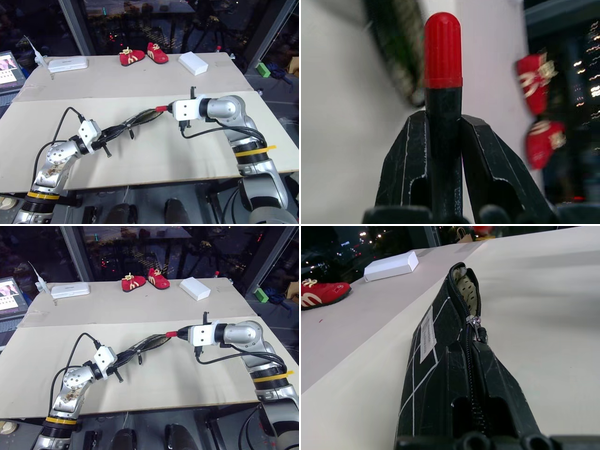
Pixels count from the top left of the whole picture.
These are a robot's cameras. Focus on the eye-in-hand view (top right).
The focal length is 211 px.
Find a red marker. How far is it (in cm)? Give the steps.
Location: (443, 54)
Opposite edges: (427, 116), (460, 116)
Size in the image = 460 - 427 = 33 px
True size ≈ 1.5 cm
Depth = focal length * true size / size in the image = 211 * 1.5 / 33 = 9.6 cm
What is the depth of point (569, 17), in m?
0.960
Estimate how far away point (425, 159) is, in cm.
6.4
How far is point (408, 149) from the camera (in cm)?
6.9
